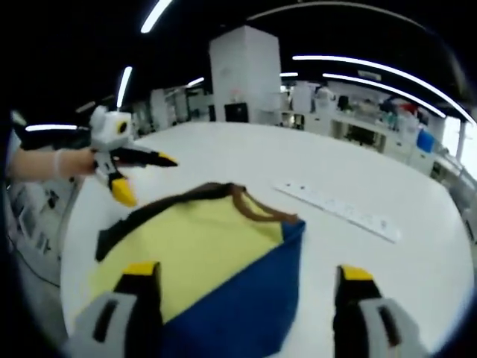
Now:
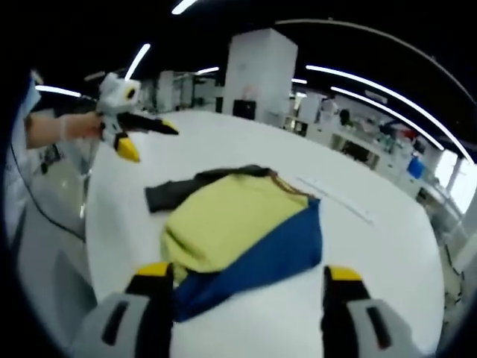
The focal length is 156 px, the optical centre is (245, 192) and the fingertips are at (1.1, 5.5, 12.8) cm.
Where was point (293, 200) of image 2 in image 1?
[260, 231]
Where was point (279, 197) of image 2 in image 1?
[241, 228]
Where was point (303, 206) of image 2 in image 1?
[275, 241]
